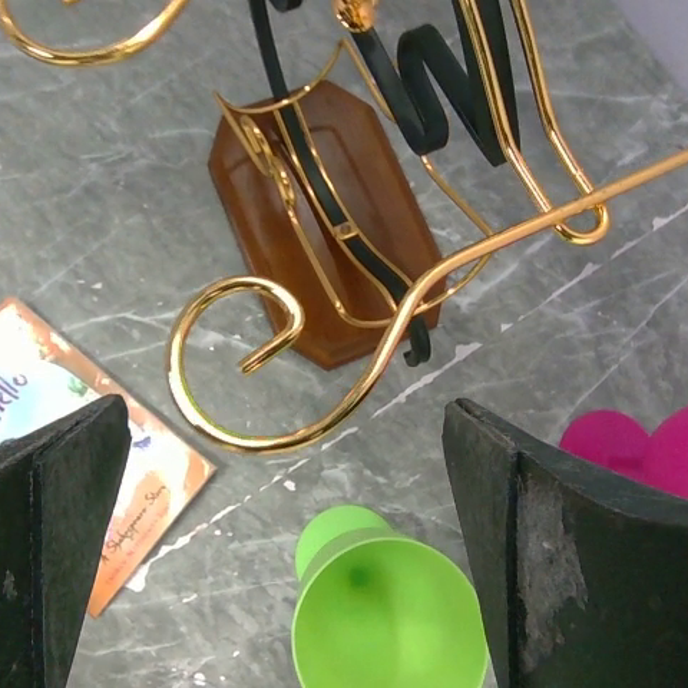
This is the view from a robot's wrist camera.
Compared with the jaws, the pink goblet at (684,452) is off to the right.
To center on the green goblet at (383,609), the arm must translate right.
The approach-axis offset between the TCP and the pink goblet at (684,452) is fifty-five millimetres.
